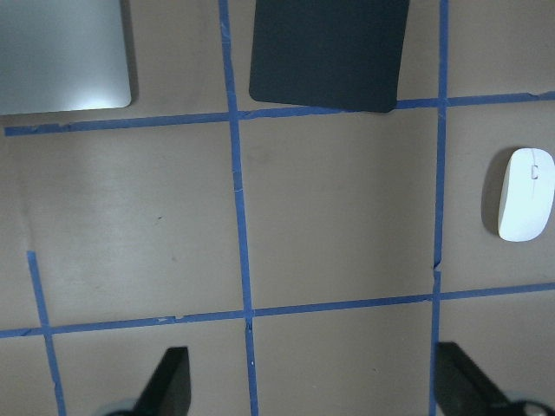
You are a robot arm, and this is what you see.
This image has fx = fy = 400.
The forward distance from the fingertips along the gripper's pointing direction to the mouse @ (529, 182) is 30.7 centimeters.
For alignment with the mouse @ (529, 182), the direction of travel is right.
